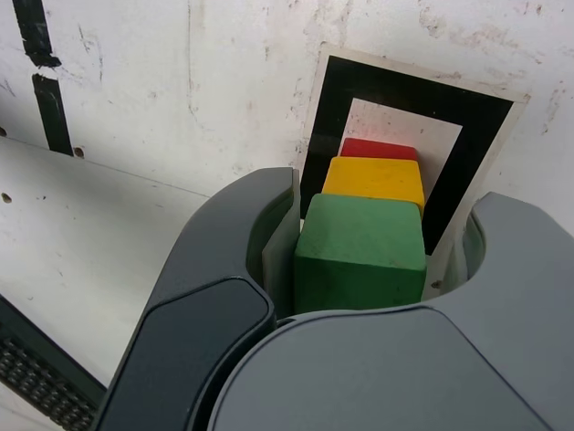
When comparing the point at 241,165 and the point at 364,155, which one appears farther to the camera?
the point at 241,165

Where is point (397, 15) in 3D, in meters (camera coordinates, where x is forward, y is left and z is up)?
(0.171, -0.053, 0.096)

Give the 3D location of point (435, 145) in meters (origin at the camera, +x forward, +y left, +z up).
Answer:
(0.200, -0.084, 0.039)

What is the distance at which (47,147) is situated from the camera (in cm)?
26.4

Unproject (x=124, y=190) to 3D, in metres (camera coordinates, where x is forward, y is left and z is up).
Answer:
(0.270, 0.124, 0.019)

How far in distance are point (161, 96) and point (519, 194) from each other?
0.729 feet

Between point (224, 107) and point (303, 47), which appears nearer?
point (303, 47)

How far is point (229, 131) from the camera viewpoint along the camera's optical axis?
0.735 ft

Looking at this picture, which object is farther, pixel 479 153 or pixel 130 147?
pixel 130 147

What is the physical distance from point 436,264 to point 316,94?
5.44 inches

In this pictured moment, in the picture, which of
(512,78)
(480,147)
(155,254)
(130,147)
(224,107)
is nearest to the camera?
(512,78)

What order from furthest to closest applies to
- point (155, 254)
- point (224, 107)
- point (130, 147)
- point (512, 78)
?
point (155, 254) > point (130, 147) > point (224, 107) > point (512, 78)

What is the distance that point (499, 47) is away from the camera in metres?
0.168

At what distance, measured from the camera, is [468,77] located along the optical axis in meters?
0.178

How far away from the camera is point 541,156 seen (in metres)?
0.190

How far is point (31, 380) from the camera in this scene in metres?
0.426

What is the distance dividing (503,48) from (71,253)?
358mm

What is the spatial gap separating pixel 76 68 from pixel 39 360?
1.131 feet

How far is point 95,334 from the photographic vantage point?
0.393 meters

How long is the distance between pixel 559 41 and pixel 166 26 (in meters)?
0.197

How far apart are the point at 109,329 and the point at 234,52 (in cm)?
32.5

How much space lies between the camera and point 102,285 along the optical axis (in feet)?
1.119

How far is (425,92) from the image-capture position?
186mm
